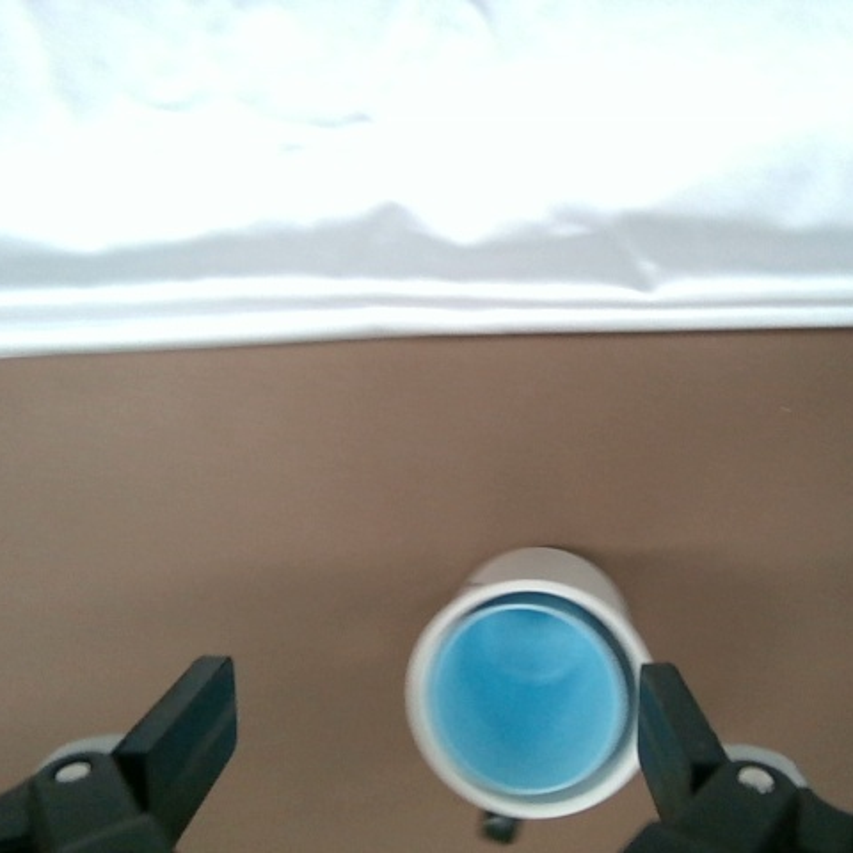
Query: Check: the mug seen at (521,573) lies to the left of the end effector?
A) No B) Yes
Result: A)
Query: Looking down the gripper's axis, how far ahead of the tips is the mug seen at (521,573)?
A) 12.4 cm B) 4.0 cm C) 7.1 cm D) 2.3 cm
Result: A)
